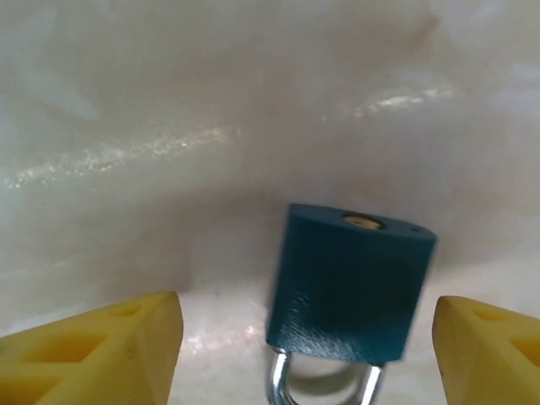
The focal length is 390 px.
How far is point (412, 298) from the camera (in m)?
0.093
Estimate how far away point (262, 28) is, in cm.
9.1
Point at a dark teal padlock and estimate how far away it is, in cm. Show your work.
Position in the image: (352, 288)
Endpoints: (270, 300), (411, 326)
Span in the image = sqrt((411 - 270)^2 + (326 - 300)^2) = 143 px
Physical span: about 3.5 cm
Distance = focal length * physical span / span in the image = 390 * 3.5 / 143 = 9.5 cm
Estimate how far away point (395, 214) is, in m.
0.103
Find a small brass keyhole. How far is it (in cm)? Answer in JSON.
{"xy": [360, 222], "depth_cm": 9.4}
